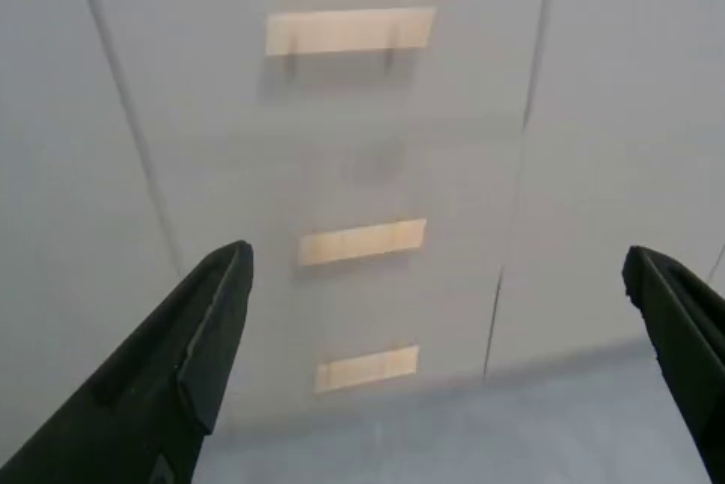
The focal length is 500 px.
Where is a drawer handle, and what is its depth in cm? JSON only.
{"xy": [306, 32], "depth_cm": 44.2}
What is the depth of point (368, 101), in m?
0.50
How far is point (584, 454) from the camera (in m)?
0.78
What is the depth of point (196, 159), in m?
0.48
